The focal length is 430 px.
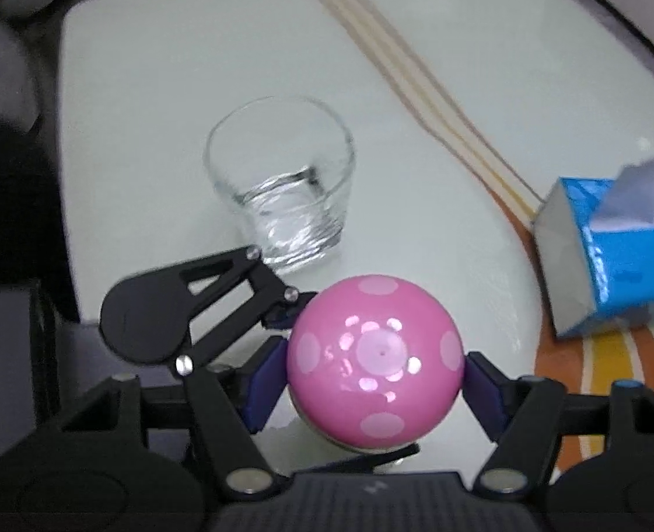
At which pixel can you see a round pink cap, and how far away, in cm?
(376,353), 12.4 cm

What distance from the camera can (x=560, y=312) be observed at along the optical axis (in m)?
0.269

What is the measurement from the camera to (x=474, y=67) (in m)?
0.403

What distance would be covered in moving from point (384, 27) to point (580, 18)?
318 millimetres

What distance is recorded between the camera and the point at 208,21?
0.426 metres

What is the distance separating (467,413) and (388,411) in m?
0.172

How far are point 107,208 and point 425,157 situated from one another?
0.272m

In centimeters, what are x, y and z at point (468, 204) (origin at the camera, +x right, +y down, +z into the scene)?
(11.2, -4.9, 33.0)

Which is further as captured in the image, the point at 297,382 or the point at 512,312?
the point at 512,312

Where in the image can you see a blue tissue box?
(636, 260)

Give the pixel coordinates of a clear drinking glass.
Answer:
[283,184]

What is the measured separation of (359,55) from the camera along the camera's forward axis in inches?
15.78

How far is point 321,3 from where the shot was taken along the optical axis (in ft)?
1.440

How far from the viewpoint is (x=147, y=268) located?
31.1cm

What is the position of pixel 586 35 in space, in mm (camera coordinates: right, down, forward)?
(347, -320, 454)

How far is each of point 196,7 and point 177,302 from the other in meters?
0.417

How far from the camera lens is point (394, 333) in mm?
126

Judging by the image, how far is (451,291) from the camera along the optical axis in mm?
301

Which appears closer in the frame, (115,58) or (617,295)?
(617,295)

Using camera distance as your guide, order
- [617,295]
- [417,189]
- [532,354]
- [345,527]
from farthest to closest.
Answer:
1. [417,189]
2. [532,354]
3. [617,295]
4. [345,527]
